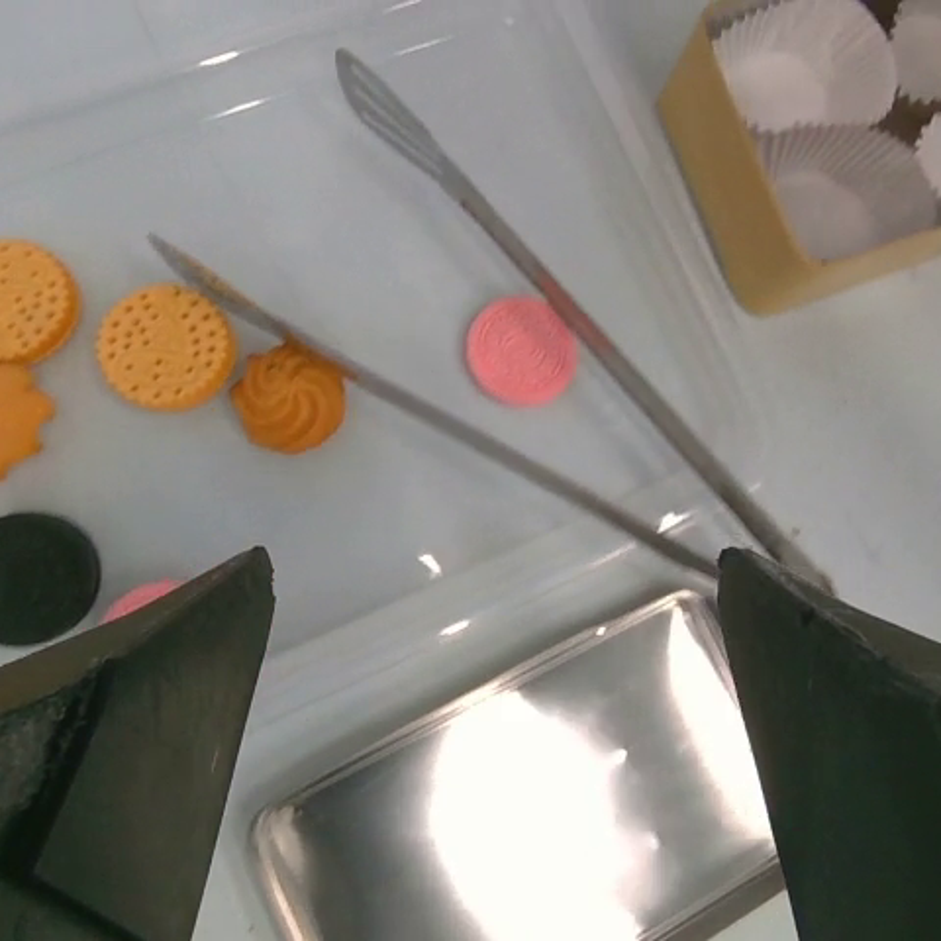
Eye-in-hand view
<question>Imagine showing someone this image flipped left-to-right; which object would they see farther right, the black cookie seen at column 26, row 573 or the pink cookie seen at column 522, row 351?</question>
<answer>the black cookie</answer>
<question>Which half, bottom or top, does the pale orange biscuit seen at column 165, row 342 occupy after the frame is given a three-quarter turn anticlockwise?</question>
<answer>top</answer>
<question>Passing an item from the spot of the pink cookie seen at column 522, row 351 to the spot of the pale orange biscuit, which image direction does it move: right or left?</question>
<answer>left</answer>
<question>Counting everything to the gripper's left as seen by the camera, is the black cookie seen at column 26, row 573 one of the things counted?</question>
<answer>yes</answer>
